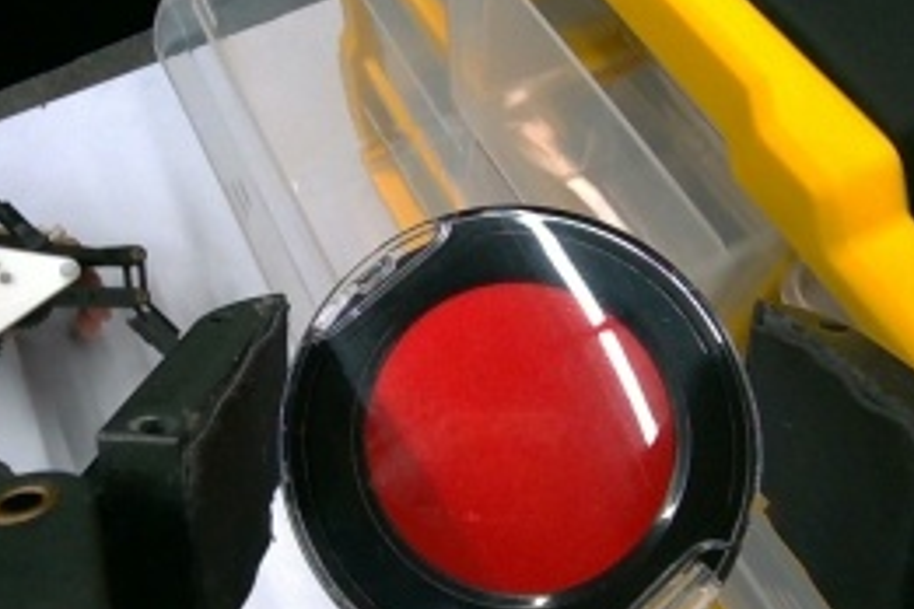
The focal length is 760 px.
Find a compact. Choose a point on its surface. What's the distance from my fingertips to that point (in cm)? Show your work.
Where the fingertips would meet: pixel (500, 334), depth: about 11.2 cm
Compact: pixel (520, 449), depth: about 8.3 cm
Forward = object depth - fingertip depth = 8.3 - 11.2 = -2.9 cm
Right of the fingertips: about 0.0 cm
Down from the fingertips: about 1.1 cm
Straight-line distance = sqrt(forward^2 + right^2 + down^2) = sqrt((-2.9)^2 + 0.0^2 + 1.1^2) = 3.1 cm
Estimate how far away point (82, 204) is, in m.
0.50
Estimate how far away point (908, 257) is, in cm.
12.5
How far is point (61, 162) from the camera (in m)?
0.52
